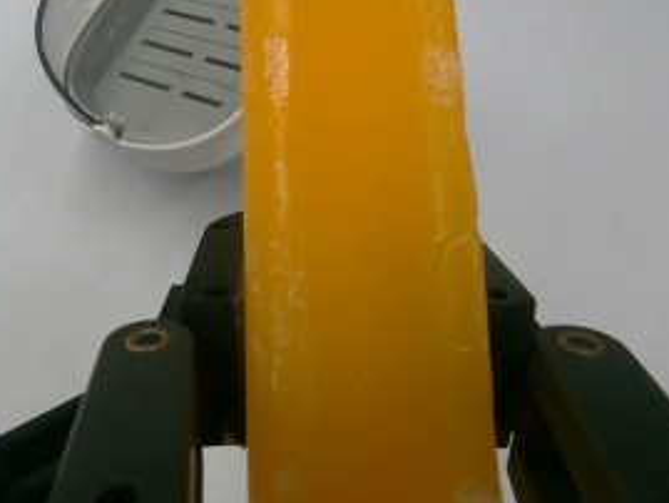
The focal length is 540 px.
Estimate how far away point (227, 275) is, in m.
0.091
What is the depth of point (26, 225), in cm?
22.5
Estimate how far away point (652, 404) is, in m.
0.064
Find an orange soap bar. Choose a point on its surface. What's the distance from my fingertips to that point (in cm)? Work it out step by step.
Where the fingertips would meet: pixel (322, 248), depth ≈ 10.8 cm
Orange soap bar: pixel (369, 377), depth ≈ 7.2 cm
Ahead = object depth − fingertip depth = 7.2 − 10.8 = -3.6 cm
Right of the fingertips ≈ 0.5 cm
Down from the fingertips ≈ 1.9 cm
Total distance = √(ahead² + right² + down²) = √((-3.6)² + 0.5² + 1.9²) = 4.1 cm
